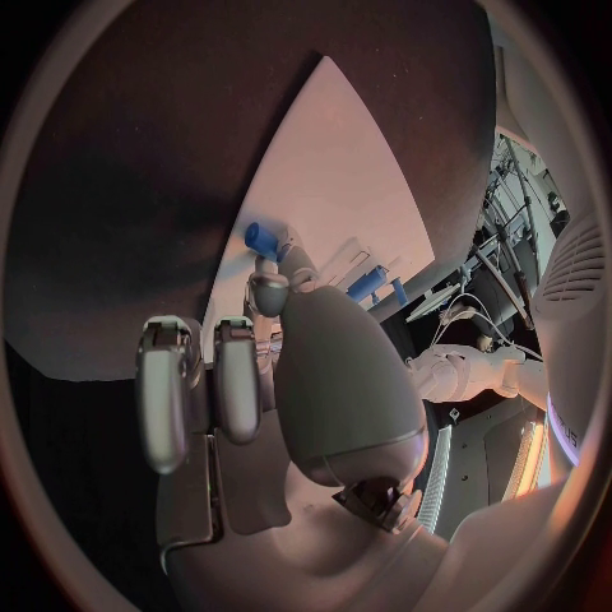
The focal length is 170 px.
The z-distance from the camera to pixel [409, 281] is 15 inches.
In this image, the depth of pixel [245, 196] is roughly 4 inches.
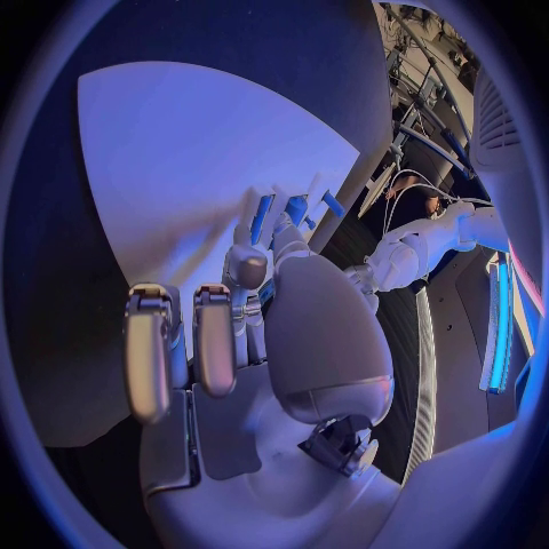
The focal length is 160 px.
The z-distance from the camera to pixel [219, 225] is 5 inches.
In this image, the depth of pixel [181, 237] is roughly 4 inches.
